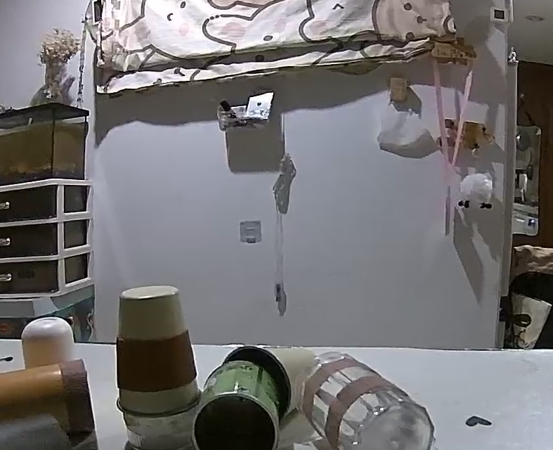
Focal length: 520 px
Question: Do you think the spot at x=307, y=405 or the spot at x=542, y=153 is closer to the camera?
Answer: the spot at x=307, y=405

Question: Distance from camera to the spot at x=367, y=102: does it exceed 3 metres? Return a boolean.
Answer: false

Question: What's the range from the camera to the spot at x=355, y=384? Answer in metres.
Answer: 0.41 metres

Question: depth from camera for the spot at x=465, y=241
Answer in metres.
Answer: 1.30 metres

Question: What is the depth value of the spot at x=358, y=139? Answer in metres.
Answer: 1.34 metres

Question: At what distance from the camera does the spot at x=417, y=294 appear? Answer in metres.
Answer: 1.33 metres

